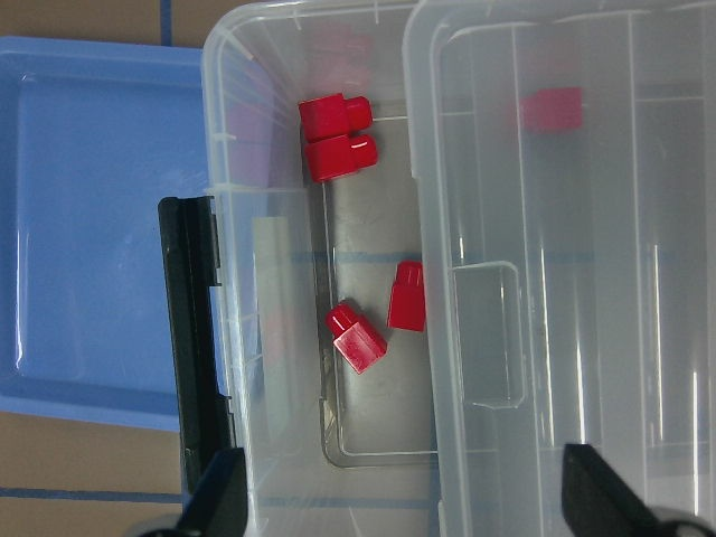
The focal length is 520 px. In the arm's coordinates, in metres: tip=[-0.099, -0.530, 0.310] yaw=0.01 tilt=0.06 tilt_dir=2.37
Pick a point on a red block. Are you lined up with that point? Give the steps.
Red block: at (359, 341)
Going straight down, the gripper lands at: (393, 316)
Error right in the picture ≈ -0.028 m
Error up in the picture ≈ -0.022 m
Picture right, in the arm's axes = (cos(yaw), sin(yaw)) = (cos(0.01), sin(0.01)) = (1.000, 0.010)
Picture up, in the arm's axes = (-sin(yaw), cos(yaw)) = (-0.010, 1.000)
Move = error right × picture right + error up × picture up = -0.028 × (1.000, 0.010) + (-0.022) × (-0.010, 1.000) = (-0.028, -0.022) m
Target = tip + move = (-0.099, -0.530) + (-0.028, -0.022) = (-0.127, -0.552) m
Distance to move = √((-0.028)² + (-0.022)²) = 0.036 m
Lined up (within 0.02 m)? 0.036 ≥ 0.02, so no
